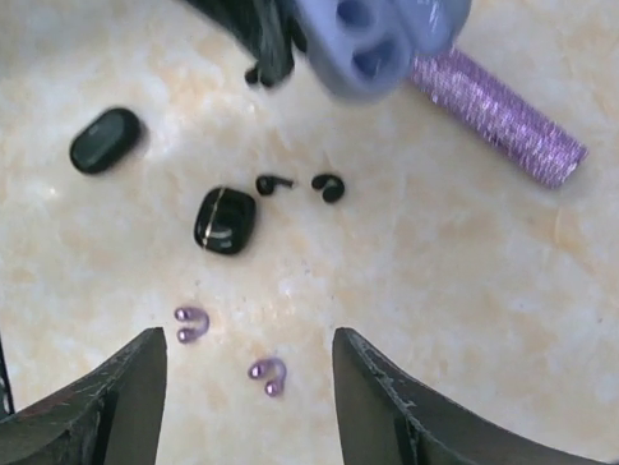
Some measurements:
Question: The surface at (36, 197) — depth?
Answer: 18.2 in

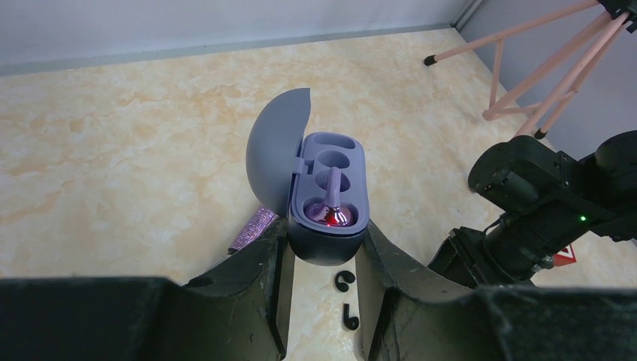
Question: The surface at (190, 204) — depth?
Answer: 15.5 in

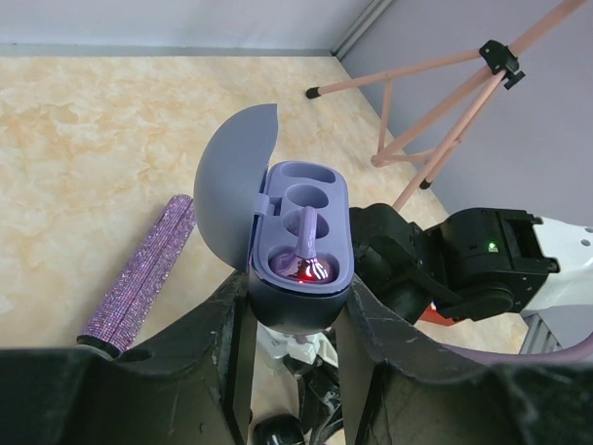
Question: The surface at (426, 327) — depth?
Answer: 25.6 in

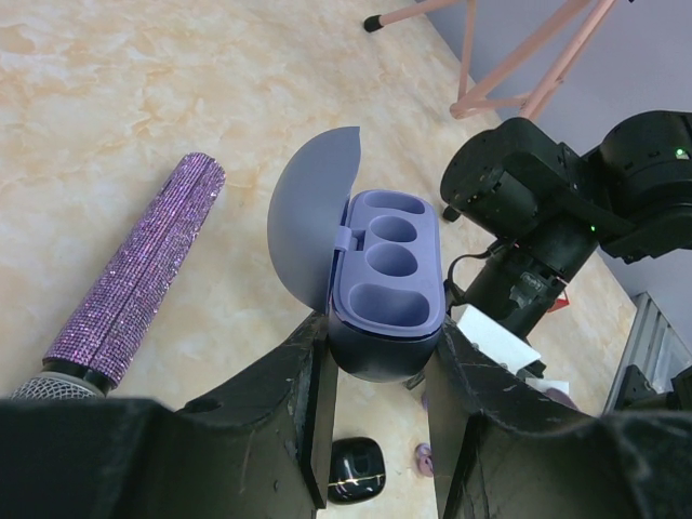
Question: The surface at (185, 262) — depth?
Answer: 14.2 in

